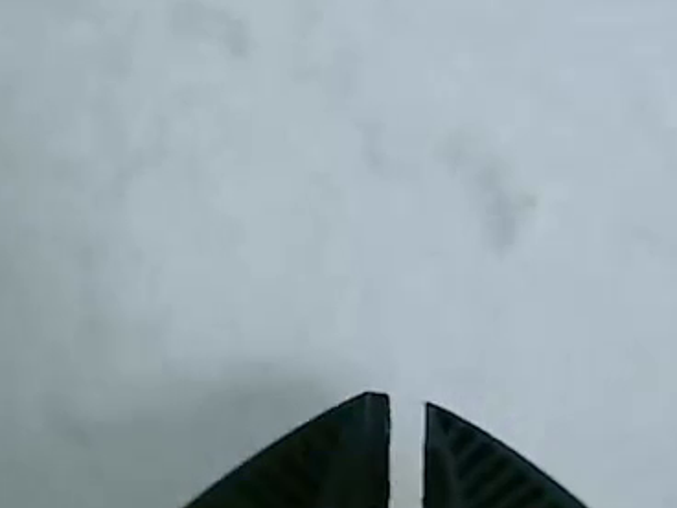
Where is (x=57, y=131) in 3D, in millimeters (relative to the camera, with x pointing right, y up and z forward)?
(-54, 24, 173)

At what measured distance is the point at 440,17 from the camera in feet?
0.57

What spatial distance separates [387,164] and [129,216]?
0.05m

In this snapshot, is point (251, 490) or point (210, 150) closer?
point (251, 490)

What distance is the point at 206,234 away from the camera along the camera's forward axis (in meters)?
0.16

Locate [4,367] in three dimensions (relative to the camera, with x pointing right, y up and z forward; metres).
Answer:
(-0.060, -0.021, 0.160)

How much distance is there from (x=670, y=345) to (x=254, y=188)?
0.09m

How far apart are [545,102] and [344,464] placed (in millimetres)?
89

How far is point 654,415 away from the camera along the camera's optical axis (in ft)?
0.47

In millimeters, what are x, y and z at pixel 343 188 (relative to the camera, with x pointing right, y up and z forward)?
(1, 13, 164)

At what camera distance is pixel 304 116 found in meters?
0.17

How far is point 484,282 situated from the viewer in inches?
6.12

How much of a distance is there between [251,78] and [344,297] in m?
0.05

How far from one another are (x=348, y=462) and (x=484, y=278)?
0.175 ft

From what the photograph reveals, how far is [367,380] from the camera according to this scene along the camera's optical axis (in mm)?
152

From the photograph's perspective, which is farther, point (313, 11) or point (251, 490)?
point (313, 11)

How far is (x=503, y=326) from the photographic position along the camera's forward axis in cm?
15.3

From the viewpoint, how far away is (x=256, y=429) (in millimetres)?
151

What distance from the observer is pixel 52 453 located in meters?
0.15

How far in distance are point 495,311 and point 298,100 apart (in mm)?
58
